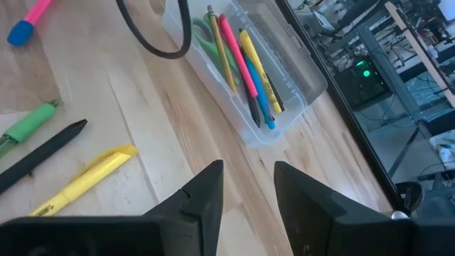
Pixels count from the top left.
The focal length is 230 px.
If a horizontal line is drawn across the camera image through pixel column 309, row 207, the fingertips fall above it.
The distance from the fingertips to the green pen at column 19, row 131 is 0.17 metres.
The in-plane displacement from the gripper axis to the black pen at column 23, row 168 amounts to 0.15 metres left and 0.02 metres down.
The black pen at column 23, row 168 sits 0.16 metres from the gripper's fingertips.
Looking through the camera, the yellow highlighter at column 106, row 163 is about 0.18 metres away.
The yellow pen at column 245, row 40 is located 0.28 metres from the end effector's fingertips.
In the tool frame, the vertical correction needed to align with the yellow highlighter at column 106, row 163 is 0.03 metres down.
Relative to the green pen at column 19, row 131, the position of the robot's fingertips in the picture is lower.
